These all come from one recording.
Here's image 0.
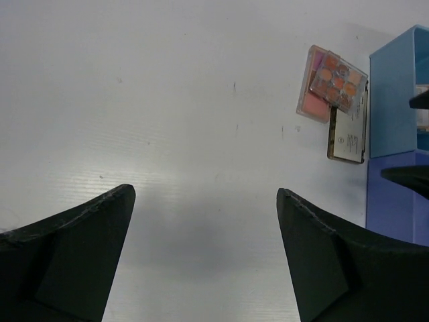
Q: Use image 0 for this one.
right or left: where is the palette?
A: right
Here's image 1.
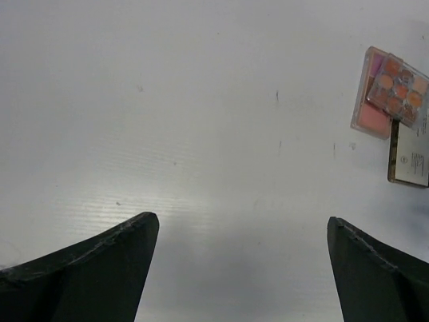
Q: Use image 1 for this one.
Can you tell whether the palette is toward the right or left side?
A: right
